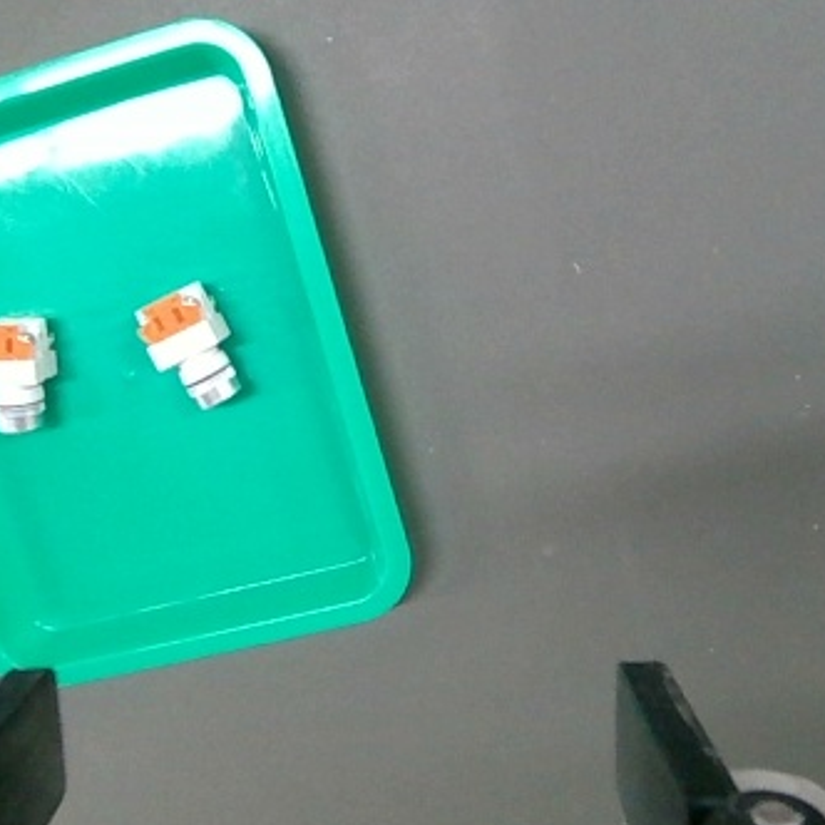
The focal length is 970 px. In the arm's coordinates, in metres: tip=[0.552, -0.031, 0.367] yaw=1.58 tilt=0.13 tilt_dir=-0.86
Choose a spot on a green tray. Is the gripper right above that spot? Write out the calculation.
Green tray: at (125, 565)
Going straight down, the gripper lands at: (451, 362)
Error right in the picture ≈ -0.194 m
Error up in the picture ≈ -0.122 m
Picture right, in the arm's axes = (cos(yaw), sin(yaw)) = (cos(1.58), sin(1.58)) = (-0.009, 1.000)
Picture up, in the arm's axes = (-sin(yaw), cos(yaw)) = (-1.000, -0.009)
Move = error right × picture right + error up × picture up = -0.194 × (-0.009, 1.000) + (-0.122) × (-1.000, -0.009) = (0.124, -0.193) m
Goal = tip + move = (0.552, -0.031) + (0.124, -0.193) = (0.676, -0.224) m
Length of the move = √(0.124² + (-0.193)²) = 0.229 m
Lined up (within 0.02 m)? 0.229 ≥ 0.02, so no
